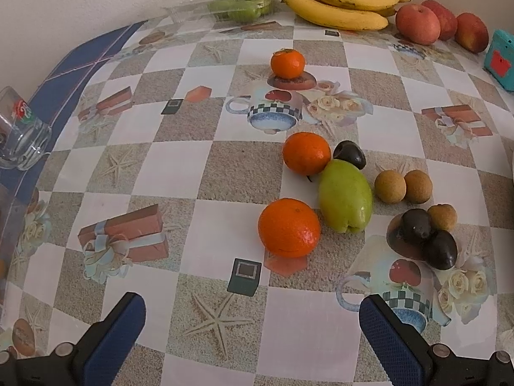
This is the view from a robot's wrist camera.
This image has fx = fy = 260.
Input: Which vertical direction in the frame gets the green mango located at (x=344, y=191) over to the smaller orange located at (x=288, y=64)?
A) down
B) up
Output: B) up
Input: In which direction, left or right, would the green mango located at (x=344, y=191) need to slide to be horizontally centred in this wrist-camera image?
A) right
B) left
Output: B) left
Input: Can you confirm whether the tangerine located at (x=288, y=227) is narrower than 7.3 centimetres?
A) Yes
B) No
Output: A) Yes
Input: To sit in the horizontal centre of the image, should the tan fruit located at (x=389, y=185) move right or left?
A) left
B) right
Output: A) left
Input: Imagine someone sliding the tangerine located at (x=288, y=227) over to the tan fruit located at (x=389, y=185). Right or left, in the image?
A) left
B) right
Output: B) right
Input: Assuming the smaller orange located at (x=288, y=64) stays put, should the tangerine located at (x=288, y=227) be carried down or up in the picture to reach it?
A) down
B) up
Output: B) up
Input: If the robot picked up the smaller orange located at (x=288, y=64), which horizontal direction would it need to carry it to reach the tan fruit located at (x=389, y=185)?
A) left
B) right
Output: B) right
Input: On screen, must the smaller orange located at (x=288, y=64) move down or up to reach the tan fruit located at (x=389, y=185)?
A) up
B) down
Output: B) down
